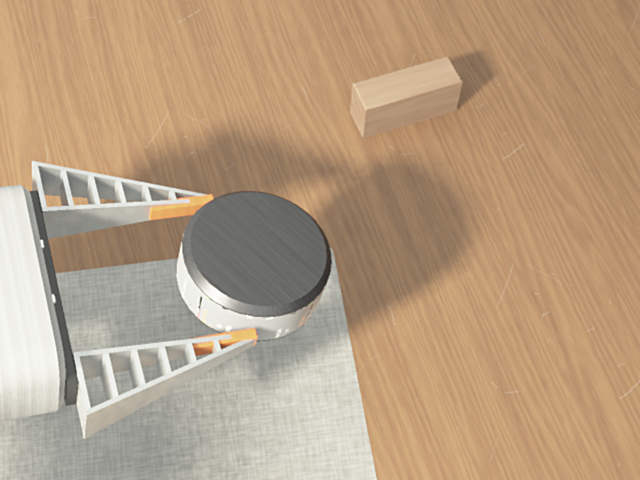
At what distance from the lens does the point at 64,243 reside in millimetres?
730

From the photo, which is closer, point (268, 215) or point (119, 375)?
point (268, 215)

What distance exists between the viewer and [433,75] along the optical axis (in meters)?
0.769

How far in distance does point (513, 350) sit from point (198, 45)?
13.37 inches

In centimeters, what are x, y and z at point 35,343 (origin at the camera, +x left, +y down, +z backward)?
(13.8, 5.0, -51.4)

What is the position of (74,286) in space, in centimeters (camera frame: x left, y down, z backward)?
(16.5, 3.1, -71.3)

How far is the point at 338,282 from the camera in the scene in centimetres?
72.0

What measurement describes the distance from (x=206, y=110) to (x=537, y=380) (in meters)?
0.312

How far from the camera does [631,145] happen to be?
0.786 meters

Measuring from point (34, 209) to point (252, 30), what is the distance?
312 millimetres

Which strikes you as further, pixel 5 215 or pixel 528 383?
pixel 528 383

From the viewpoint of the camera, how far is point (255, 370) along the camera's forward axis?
26.98 inches

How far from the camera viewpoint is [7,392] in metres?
0.513

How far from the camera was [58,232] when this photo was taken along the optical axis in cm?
59.8

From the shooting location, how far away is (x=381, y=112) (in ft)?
2.500

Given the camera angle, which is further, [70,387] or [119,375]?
[119,375]

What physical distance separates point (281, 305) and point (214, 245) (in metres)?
0.051
